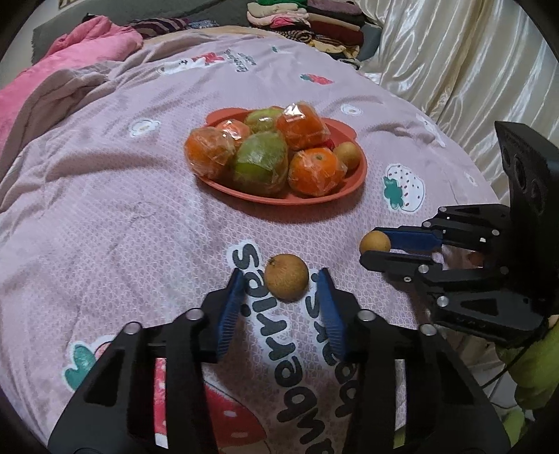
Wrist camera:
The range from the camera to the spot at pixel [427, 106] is 1036 millimeters.
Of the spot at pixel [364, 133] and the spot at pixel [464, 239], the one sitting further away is the spot at pixel [364, 133].
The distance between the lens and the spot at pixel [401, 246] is 153 millimeters.
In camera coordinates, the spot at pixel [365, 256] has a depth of 146 millimeters.
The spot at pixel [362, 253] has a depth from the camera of 151 millimeters.
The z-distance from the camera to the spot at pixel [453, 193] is 229 millimeters.
